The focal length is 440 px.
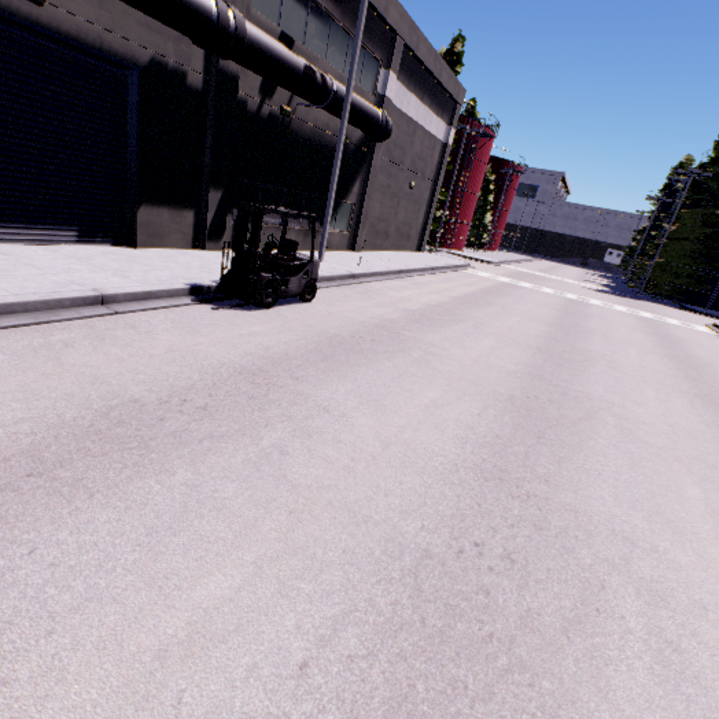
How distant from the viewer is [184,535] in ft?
11.1

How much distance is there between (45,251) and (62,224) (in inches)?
48.2

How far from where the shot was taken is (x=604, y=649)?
10.6 ft

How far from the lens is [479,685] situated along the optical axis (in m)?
2.74

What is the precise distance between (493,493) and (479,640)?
2.02 metres

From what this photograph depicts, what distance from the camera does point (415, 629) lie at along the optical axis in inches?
119

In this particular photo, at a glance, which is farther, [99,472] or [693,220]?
[693,220]

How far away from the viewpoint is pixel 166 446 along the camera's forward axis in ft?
14.5

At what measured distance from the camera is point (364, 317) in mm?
11561

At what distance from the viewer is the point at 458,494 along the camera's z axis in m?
4.74

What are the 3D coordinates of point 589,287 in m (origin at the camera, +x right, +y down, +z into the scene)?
(19.74, -6.13, 38.95)

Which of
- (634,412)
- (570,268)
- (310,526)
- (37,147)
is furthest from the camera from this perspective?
(570,268)

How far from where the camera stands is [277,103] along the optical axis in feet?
52.5

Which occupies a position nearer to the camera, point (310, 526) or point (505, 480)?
point (310, 526)

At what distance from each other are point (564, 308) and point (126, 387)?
21.2 meters

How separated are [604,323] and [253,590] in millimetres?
20588

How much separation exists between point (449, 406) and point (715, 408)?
24.4 feet

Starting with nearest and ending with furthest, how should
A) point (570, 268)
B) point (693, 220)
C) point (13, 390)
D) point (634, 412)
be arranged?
point (13, 390) < point (634, 412) < point (693, 220) < point (570, 268)

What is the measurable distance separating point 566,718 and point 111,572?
3101mm

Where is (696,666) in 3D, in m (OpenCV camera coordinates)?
(2.51, 2.30, 3.27)

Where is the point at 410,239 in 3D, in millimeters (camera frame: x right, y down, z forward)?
(3612, -8505, 31944)

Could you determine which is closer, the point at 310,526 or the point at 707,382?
the point at 310,526

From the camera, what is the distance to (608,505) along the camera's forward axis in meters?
5.19
